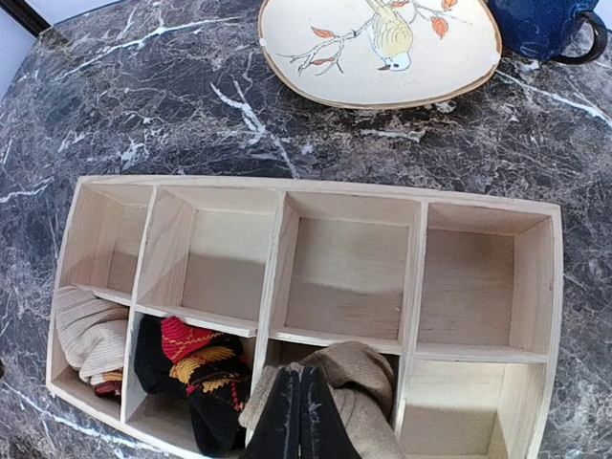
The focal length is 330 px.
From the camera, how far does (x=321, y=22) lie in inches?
9.60

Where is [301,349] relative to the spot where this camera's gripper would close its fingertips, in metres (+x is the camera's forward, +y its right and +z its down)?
(0.091, 0.002, 0.019)

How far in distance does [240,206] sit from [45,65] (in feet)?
1.47

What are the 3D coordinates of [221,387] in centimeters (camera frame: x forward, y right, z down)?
(16.0, -4.1, 8.5)

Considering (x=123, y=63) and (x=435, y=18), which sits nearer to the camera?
(x=435, y=18)

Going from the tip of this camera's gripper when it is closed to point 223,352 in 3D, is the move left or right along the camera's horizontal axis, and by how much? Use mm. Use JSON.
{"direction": "left", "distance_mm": 43}

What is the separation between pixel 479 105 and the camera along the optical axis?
211 mm

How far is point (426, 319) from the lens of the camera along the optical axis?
0.18m

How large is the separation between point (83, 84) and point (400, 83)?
0.35 meters

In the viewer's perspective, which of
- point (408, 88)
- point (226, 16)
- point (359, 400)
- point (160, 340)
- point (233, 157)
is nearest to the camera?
point (359, 400)

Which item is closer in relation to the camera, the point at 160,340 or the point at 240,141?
the point at 160,340

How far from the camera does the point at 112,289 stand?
232 millimetres

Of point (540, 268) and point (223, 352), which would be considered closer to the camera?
point (540, 268)

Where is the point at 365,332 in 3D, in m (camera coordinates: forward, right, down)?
(0.189, 0.042, 0.062)

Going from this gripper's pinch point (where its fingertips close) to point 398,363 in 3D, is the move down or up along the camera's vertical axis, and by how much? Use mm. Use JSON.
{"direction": "down", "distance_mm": 20}

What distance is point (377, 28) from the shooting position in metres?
0.23

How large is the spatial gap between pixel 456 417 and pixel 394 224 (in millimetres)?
131

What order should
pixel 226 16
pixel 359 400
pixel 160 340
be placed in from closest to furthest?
pixel 359 400, pixel 160 340, pixel 226 16

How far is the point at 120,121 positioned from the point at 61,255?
152 millimetres

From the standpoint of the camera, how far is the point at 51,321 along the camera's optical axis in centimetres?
18.0

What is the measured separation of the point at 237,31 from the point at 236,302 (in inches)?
9.83

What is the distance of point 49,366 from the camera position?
172 mm

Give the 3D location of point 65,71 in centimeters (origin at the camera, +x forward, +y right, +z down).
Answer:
(33.2, -31.5, -21.5)

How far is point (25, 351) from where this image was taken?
242mm

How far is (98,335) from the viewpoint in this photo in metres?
0.17

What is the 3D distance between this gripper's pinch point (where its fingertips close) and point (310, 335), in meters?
0.07

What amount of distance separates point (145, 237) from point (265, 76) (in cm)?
16.4
